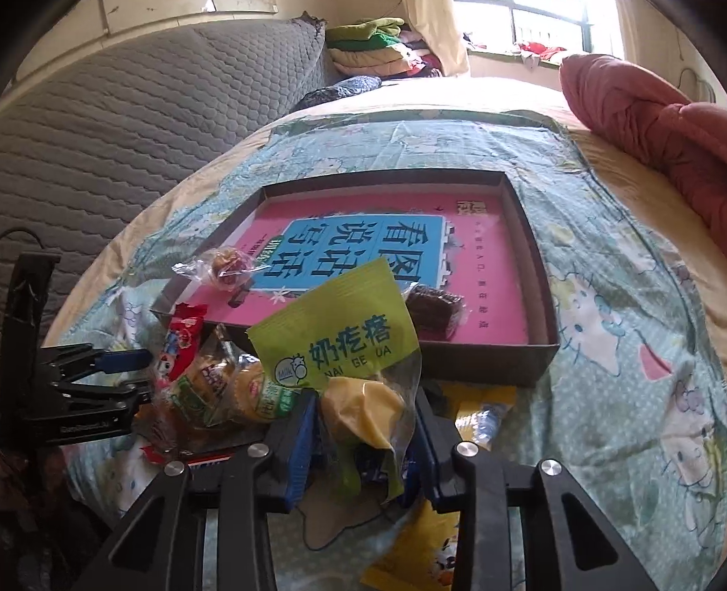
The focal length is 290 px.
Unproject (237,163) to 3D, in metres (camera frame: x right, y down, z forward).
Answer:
(-0.285, -0.307, 0.563)

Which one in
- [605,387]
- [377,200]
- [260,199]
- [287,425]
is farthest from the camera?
[260,199]

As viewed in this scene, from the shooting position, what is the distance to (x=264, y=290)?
232 millimetres

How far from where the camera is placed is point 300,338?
0.404 ft

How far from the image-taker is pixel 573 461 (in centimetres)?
9.5

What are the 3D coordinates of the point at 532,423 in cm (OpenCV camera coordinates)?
(8.8, 6.3, 11.8)

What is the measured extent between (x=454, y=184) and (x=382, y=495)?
11.55 inches

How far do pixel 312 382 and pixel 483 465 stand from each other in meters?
0.077

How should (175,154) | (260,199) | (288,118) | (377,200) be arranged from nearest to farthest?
(377,200)
(260,199)
(175,154)
(288,118)

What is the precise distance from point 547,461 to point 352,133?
617mm

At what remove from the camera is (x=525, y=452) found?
108mm

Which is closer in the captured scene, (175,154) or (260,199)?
(260,199)

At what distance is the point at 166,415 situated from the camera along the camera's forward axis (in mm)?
135

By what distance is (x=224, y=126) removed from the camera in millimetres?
746

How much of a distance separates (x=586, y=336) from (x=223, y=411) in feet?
0.731

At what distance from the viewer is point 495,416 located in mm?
116

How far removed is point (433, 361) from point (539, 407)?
6.5cm

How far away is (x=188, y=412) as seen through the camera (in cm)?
13.3

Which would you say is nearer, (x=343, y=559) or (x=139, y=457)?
(x=343, y=559)

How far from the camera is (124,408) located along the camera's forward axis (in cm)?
11.4

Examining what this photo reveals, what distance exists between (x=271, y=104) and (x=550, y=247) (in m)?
1.150

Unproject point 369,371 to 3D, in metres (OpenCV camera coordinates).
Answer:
(0.002, 0.031, 0.114)

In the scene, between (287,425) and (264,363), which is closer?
(287,425)
